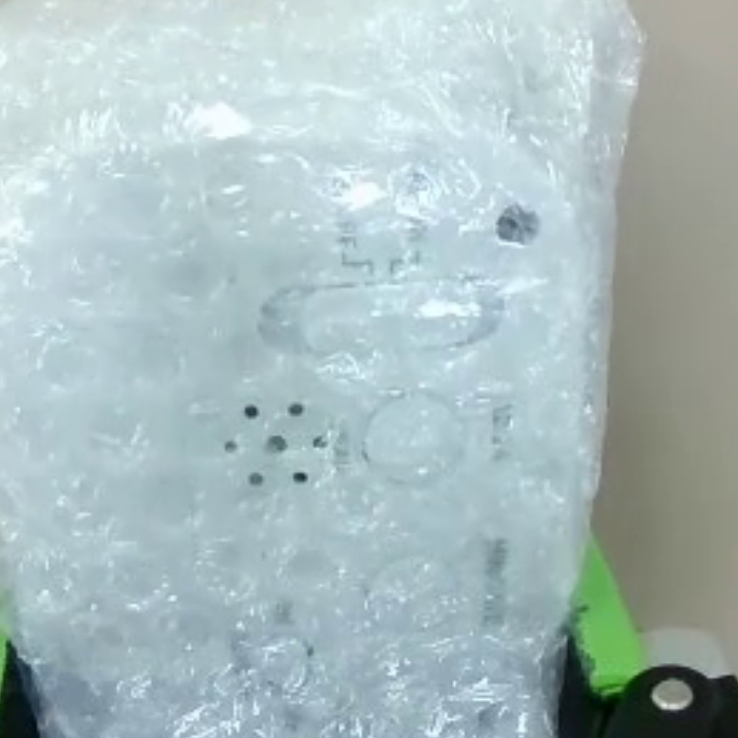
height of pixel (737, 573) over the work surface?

0mm

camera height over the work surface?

157mm

